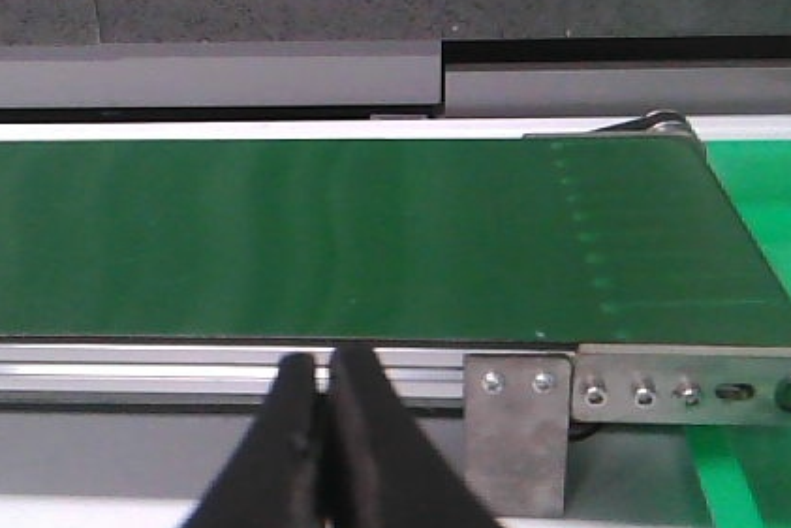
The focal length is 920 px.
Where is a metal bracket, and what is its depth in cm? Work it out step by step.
Pixel: (515, 393)
Endpoints: (466, 434), (566, 434)
Size in the image = 566 - 466 = 100 px
Physical size ≈ 3.3 cm
Depth = focal length × physical size / size in the image = 920 × 3.3 / 100 = 30.4 cm
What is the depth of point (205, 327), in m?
0.32
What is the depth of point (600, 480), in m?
0.34
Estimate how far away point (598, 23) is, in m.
0.57
